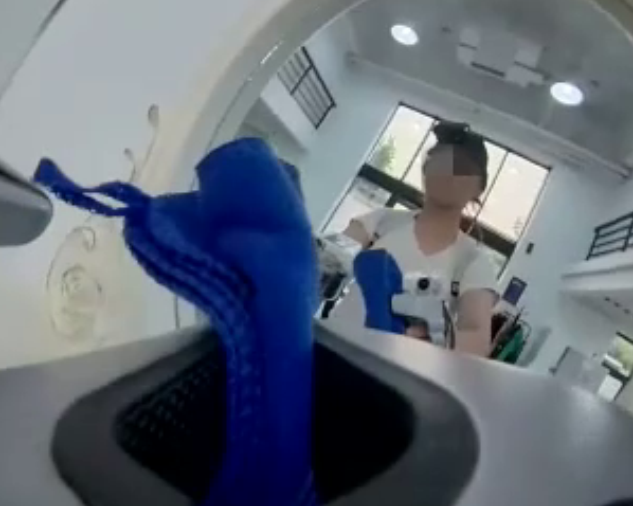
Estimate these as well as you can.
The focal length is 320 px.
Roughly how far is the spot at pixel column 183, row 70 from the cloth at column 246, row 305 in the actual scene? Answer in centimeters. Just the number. 33.9
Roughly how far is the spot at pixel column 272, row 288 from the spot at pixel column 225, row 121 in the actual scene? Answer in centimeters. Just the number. 28.0
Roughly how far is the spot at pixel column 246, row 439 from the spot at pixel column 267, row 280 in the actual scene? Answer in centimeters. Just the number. 4.5
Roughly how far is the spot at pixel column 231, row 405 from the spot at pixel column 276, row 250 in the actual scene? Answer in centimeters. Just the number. 4.5
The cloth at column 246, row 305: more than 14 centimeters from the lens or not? No.
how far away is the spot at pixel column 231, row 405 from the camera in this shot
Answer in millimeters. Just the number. 88
